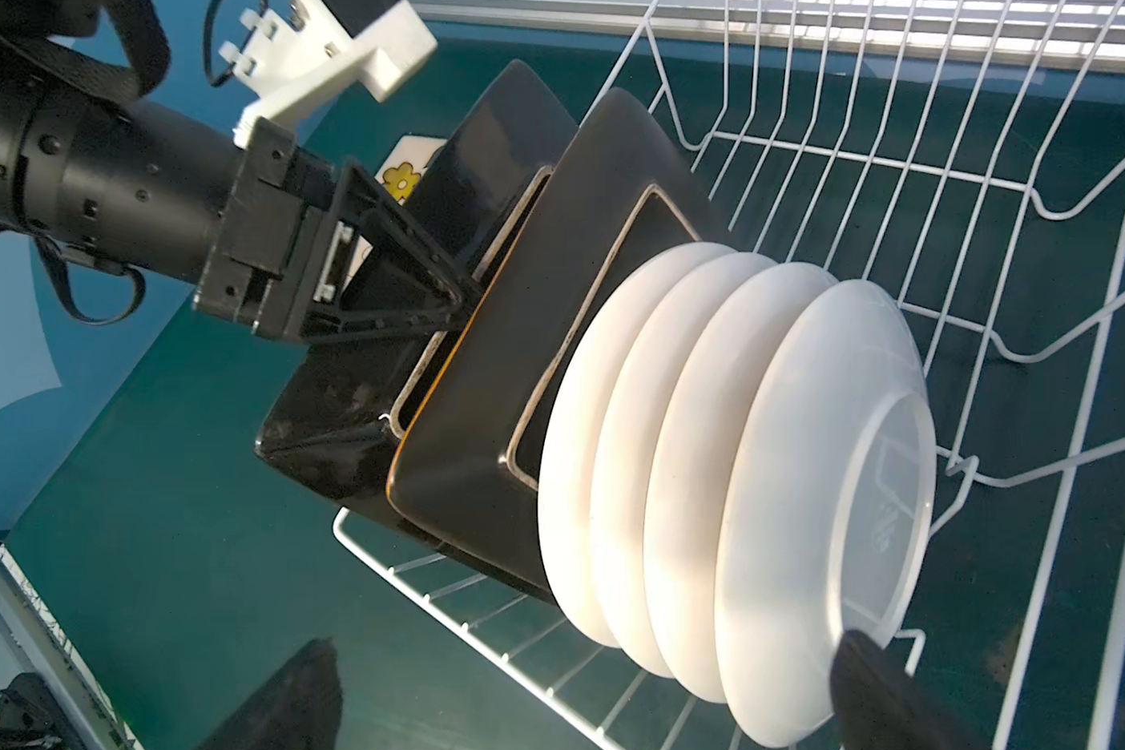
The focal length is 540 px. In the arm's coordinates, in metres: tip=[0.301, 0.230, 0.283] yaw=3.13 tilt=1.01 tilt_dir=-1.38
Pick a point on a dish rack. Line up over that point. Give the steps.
Dish rack: at (961, 183)
Spot straight below the gripper: (672, 668)
Error right in the image ≈ 0.224 m
Error up in the image ≈ 0.293 m
Image right, in the arm's axes = (cos(yaw), sin(yaw)) = (cos(3.13), sin(3.13)) = (-1.000, 0.012)
Image up, in the arm's axes = (-sin(yaw), cos(yaw)) = (-0.012, -1.000)
Move = error right × image right + error up × image up = 0.224 × (-1.000, 0.012) + 0.293 × (-0.012, -1.000) = (-0.228, -0.290) m
Goal = tip + move = (0.301, 0.230) + (-0.228, -0.290) = (0.073, -0.060) m
Distance to move = √((-0.228)² + (-0.290)²) = 0.369 m
Lined up already (within 0.02 m)? 0.369 ≥ 0.02, so no
